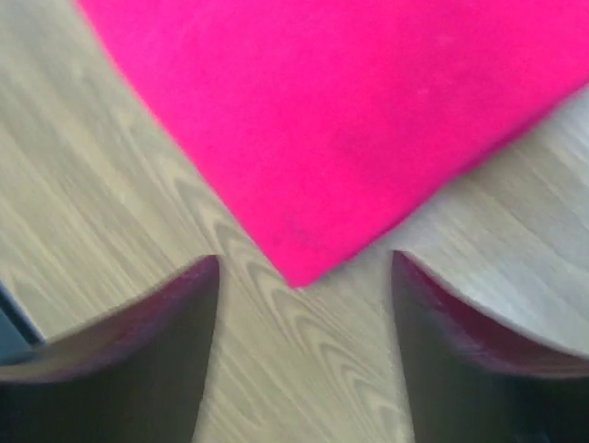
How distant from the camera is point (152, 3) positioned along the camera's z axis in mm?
241

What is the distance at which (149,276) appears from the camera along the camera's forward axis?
0.32 metres

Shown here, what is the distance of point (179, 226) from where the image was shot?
0.989 feet

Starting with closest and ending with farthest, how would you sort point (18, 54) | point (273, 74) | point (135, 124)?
1. point (273, 74)
2. point (135, 124)
3. point (18, 54)

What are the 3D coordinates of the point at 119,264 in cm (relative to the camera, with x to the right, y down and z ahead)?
(-11.4, 2.8, 33.1)

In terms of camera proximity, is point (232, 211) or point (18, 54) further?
point (18, 54)

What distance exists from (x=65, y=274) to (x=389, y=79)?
0.27 metres

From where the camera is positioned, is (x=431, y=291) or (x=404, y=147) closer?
(x=431, y=291)

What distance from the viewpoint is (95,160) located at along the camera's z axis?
31.8 centimetres

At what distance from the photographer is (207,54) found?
9.32 inches

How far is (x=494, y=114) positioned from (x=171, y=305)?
157mm

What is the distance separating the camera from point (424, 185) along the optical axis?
0.697 feet

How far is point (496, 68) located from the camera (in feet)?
0.64

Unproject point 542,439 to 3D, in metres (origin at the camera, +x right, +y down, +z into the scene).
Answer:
(0.027, 0.024, 0.054)

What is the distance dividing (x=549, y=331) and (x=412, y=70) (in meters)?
0.14

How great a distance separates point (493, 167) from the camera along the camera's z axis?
217 mm

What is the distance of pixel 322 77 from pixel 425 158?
2.34 inches

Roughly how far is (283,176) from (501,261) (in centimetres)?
11.0

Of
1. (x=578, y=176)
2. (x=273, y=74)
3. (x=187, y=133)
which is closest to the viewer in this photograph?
(x=578, y=176)

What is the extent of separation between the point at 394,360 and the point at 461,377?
0.20 metres

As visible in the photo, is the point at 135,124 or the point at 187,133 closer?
the point at 187,133

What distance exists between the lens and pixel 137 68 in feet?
0.82

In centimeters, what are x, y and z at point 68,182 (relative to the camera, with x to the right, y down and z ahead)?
(-14.9, -2.6, 33.3)
